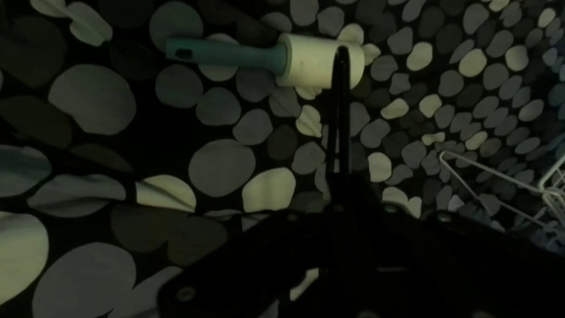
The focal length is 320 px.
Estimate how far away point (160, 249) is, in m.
0.393
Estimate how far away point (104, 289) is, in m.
0.359
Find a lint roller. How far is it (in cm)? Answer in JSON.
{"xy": [297, 60], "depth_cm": 37.6}
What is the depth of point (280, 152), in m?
0.455
